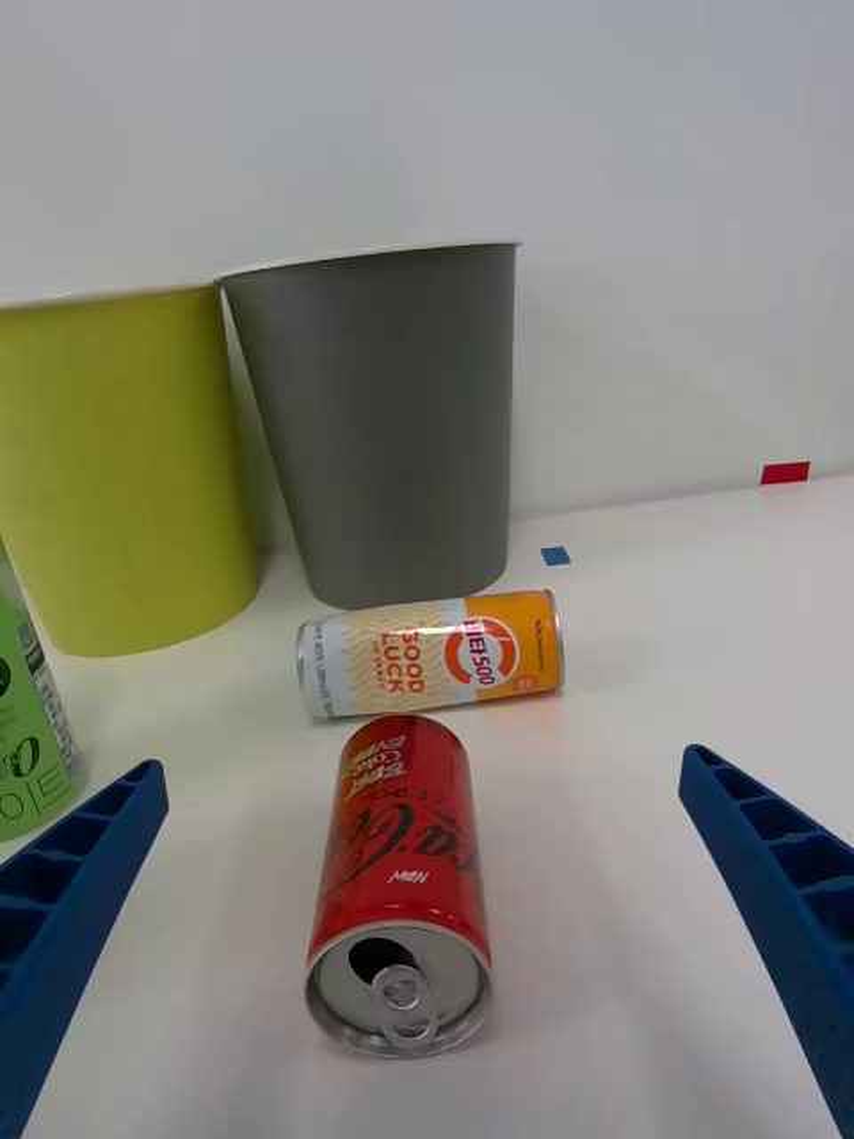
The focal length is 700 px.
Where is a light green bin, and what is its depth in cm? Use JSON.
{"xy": [123, 472], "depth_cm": 43.1}
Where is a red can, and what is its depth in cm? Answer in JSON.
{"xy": [397, 880], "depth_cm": 19.4}
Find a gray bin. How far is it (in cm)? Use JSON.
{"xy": [379, 444], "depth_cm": 43.8}
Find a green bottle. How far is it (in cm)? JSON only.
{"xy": [27, 719], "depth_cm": 30.6}
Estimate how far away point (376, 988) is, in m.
0.191
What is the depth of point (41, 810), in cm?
31.7
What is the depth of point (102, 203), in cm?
51.2
